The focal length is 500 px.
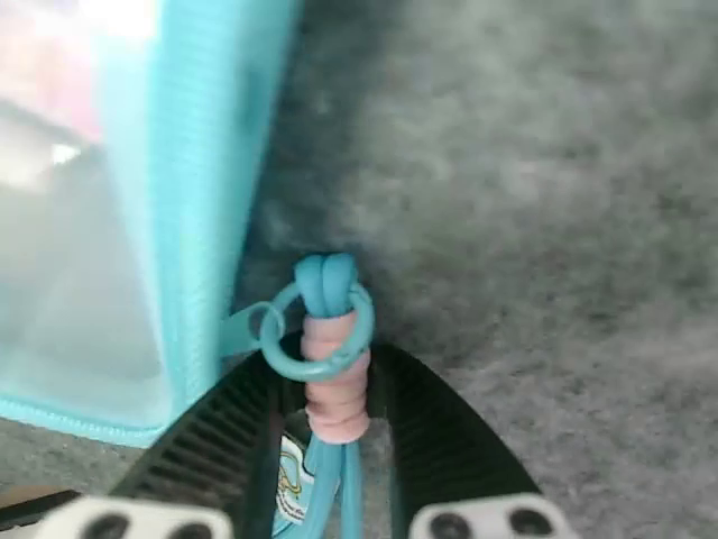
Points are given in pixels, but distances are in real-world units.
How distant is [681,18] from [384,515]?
146 millimetres

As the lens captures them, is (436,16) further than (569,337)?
No

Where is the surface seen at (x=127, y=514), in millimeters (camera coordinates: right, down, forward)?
(-35, 35, 73)

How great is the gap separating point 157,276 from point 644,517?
0.447 ft

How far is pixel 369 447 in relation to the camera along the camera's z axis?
13.3 cm

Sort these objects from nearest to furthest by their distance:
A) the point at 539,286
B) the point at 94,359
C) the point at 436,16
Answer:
1. the point at 436,16
2. the point at 539,286
3. the point at 94,359

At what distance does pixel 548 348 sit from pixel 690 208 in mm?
38

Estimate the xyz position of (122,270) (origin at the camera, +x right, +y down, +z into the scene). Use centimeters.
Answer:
(-5.3, 0.0, 10.9)

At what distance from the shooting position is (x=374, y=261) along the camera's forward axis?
0.10 meters

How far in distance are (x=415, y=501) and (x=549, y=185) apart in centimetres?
5.6

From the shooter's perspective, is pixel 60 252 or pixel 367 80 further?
pixel 60 252

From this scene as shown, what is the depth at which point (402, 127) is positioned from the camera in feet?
0.27

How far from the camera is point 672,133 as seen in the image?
0.08m

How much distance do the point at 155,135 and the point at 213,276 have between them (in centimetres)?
2.9

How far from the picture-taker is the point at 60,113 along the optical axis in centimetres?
9.0

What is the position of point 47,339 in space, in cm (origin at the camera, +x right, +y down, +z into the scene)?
(-8.1, 1.7, 12.7)

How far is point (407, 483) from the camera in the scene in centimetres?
8.4

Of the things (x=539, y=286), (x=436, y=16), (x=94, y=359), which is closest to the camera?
(x=436, y=16)

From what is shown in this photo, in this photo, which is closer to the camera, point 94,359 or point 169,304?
point 169,304

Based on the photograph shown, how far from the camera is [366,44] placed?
0.251 ft

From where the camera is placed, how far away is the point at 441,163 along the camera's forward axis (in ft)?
0.28

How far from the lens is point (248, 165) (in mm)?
90
